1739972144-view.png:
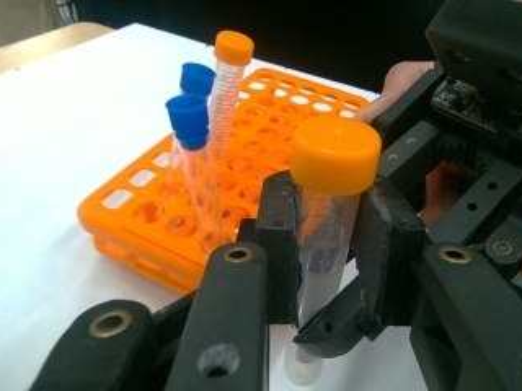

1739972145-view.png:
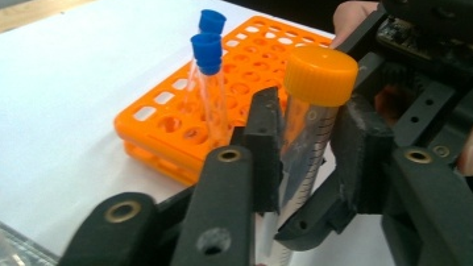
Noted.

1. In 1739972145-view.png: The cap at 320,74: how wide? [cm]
About 2.0 cm
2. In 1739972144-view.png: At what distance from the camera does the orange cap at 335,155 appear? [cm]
About 7.6 cm
